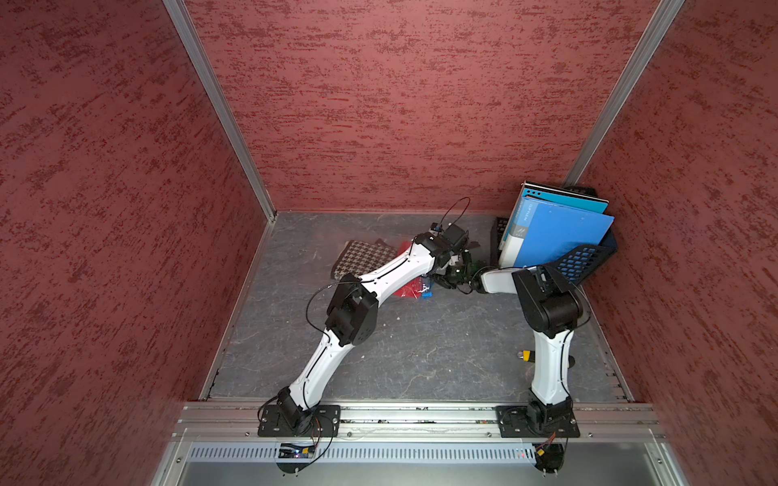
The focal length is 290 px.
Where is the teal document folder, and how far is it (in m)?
(530, 191), 0.876 m
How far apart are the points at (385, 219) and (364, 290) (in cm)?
66.1
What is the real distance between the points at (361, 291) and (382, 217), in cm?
65.7
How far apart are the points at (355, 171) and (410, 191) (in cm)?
23.2
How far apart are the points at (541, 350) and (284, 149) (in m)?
0.99
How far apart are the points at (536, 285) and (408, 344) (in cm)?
44.8
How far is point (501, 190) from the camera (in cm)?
116.6
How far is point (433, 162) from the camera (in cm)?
105.4
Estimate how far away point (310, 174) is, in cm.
111.3
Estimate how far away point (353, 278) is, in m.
0.59
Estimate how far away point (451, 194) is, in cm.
117.9
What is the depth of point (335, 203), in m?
1.23
